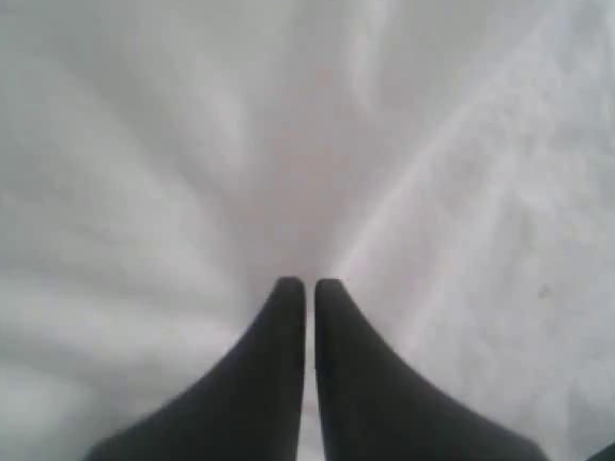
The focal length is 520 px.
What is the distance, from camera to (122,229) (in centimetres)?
11.4

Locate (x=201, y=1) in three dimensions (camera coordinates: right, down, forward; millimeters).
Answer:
(-22, -47, 108)

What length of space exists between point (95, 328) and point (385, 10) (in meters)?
0.099

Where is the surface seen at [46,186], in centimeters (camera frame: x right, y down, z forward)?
(-5.2, -0.9, 10.5)

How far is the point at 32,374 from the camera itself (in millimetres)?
114

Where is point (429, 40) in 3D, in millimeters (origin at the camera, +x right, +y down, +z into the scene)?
(31, -48, 133)

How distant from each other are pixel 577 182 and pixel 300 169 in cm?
10.0

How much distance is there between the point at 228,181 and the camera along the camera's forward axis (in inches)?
4.79

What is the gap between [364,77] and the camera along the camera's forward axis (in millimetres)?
128

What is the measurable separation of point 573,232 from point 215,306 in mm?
124

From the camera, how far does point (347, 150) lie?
0.133 m

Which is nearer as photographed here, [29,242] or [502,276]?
[29,242]

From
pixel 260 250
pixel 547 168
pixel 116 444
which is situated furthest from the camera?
pixel 547 168

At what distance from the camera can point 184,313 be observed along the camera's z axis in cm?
12.6

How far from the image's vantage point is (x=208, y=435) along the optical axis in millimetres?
61

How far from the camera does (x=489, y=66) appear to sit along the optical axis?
0.143 metres

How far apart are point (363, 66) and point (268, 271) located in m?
0.056

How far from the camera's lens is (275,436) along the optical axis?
62 mm

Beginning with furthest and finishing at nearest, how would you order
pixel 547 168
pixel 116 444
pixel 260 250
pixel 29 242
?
1. pixel 547 168
2. pixel 260 250
3. pixel 29 242
4. pixel 116 444

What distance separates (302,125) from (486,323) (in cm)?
9.5

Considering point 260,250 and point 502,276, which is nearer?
point 260,250

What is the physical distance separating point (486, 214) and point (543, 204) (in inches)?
0.94
